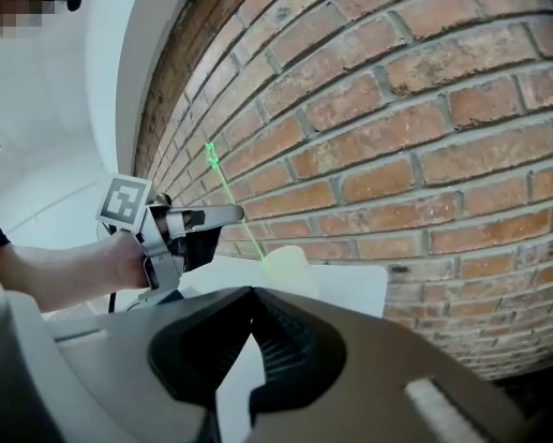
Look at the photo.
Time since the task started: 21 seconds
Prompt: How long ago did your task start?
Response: 21 seconds

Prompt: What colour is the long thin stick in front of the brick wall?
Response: Bright green

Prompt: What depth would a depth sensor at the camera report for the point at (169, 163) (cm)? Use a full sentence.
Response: The estimated depth of the point at (169, 163) from the camera is 53.5 centimeters.

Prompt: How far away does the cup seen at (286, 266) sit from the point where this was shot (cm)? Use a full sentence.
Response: Relative to the camera, the cup seen at (286, 266) sits at a depth of 26.0 centimeters.

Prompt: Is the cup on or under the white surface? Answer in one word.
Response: On

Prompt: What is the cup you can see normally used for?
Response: Holding drinks

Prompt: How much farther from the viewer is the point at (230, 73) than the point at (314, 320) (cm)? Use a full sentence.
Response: Relative to the camera, the point at (230, 73) is deeper than the point at (314, 320) by 16.2 centimeters.

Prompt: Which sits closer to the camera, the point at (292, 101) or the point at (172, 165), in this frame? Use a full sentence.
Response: Looking at the point at (292, 101) and the point at (172, 165), what sits nearer the lens is the point at (292, 101).

